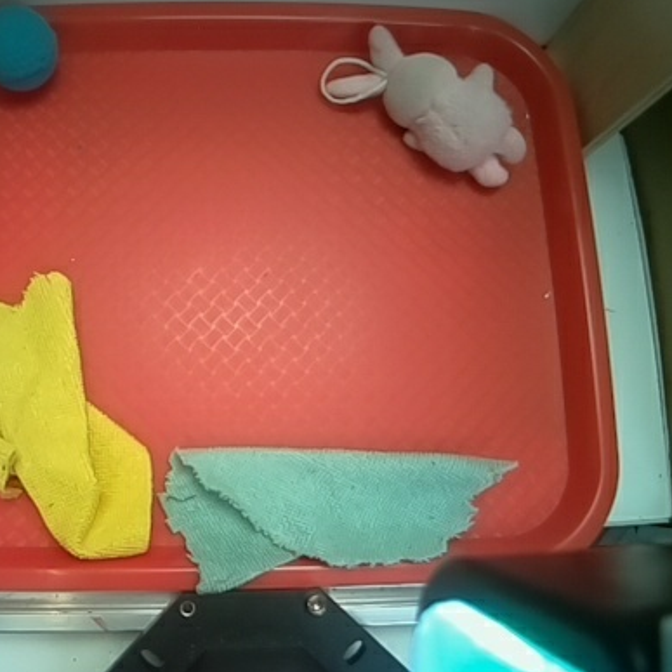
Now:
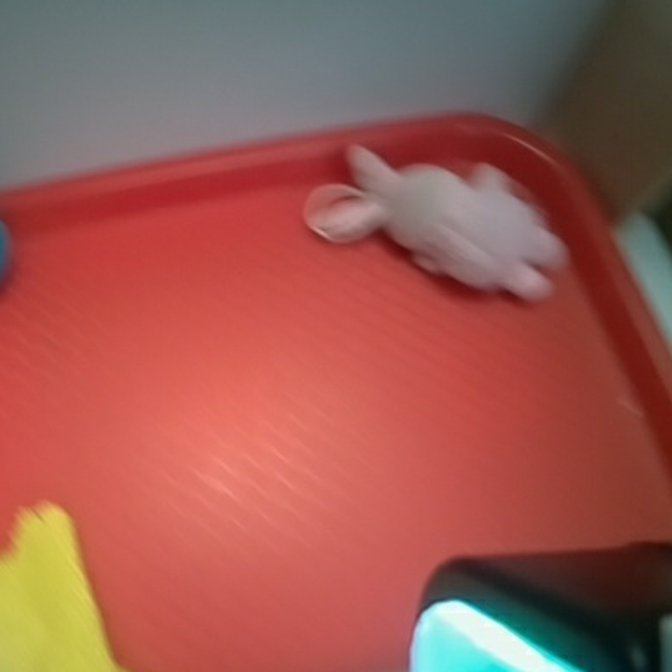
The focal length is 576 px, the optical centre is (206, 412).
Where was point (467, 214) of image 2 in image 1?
[453, 102]
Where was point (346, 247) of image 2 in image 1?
[348, 114]
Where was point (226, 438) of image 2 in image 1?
[209, 251]
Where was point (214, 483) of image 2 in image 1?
[191, 284]
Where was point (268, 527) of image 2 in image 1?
[227, 326]
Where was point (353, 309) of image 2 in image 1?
[338, 167]
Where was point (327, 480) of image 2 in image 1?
[282, 300]
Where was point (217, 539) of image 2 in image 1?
[185, 328]
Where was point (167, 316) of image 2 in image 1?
[181, 141]
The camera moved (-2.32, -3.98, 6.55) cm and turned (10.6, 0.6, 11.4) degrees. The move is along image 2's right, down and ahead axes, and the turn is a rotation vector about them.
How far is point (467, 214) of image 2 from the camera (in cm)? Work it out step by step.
Match in image 1: (453, 102)
Lens distortion: too large to triangulate
Estimated depth ≈ 26.8 cm
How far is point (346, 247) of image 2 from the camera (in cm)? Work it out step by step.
Match in image 1: (348, 114)
Lens distortion: too large to triangulate
Estimated depth ≈ 29.0 cm
